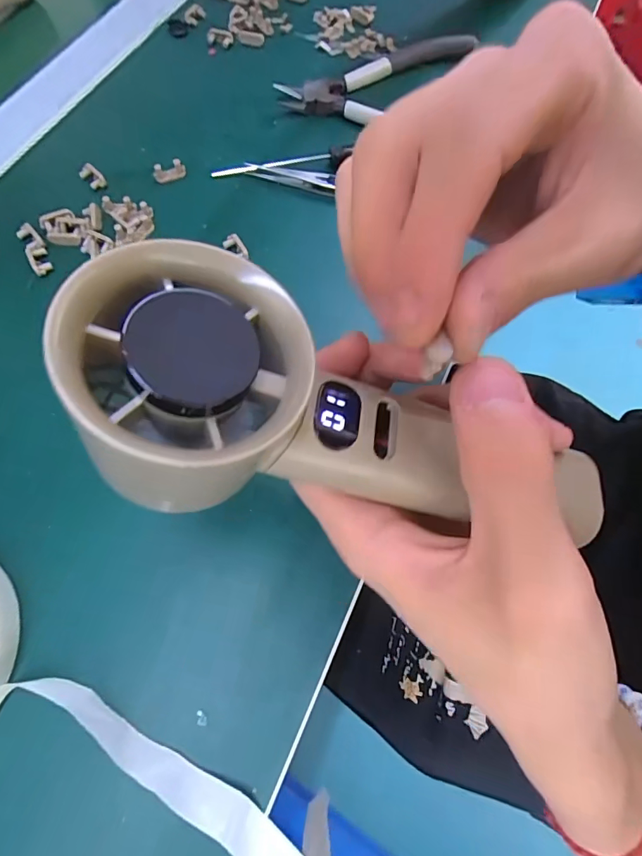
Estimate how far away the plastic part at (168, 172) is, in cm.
27.1
